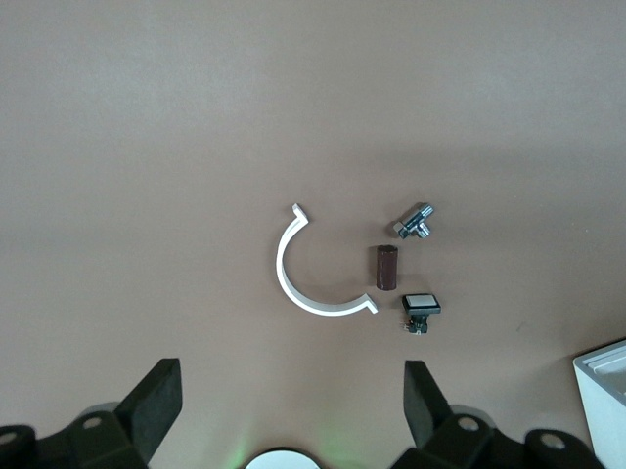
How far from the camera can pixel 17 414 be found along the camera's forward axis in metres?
0.627

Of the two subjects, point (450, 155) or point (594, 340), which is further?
point (594, 340)

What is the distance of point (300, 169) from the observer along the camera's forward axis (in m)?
0.517

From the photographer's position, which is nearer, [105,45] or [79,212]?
[105,45]

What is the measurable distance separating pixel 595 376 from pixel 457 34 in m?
0.542

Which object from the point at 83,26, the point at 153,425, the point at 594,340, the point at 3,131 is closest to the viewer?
the point at 153,425

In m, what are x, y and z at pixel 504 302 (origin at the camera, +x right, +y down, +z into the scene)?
(0.295, 0.100, 0.591)

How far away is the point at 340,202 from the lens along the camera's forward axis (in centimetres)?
53.3

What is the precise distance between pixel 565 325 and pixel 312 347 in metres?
0.412

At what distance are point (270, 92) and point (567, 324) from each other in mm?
583

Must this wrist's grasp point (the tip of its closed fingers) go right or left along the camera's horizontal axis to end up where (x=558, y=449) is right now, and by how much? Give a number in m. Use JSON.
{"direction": "right", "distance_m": 0.070}

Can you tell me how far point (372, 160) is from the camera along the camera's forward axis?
1.695ft

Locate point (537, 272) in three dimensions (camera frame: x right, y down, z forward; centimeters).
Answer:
(33.9, 5.1, 57.7)

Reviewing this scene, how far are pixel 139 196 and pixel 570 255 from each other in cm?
63.8

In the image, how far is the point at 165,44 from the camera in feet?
1.523

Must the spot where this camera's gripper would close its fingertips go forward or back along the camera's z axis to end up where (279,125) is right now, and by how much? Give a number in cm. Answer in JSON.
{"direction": "forward", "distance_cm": 33.4}

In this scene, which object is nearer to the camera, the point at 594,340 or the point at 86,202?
the point at 86,202

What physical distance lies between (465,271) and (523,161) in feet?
0.576

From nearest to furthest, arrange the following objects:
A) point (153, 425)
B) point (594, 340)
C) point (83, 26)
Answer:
point (153, 425) < point (83, 26) < point (594, 340)

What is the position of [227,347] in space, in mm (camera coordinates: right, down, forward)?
(-141, 173, 600)

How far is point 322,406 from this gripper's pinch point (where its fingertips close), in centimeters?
52.9

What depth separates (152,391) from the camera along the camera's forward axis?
4.94 inches

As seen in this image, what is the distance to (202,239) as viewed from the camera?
0.544 meters

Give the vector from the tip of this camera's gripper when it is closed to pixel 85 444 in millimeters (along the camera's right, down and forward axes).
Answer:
(-50, -9, -66)

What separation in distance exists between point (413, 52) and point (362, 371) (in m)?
0.481

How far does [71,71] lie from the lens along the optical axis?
47.0 cm

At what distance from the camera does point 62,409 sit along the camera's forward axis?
627 millimetres
